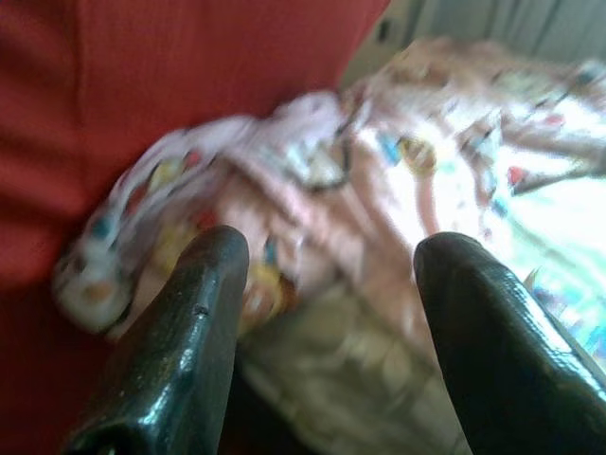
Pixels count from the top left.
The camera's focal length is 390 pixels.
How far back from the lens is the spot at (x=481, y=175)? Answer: about 22.4 in
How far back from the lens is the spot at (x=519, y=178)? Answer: about 25.1 in
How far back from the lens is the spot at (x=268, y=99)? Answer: about 24.9 in
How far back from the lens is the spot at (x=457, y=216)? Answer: about 19.7 in
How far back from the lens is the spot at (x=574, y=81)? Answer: about 42.7 in
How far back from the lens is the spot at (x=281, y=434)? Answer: about 21.6 in
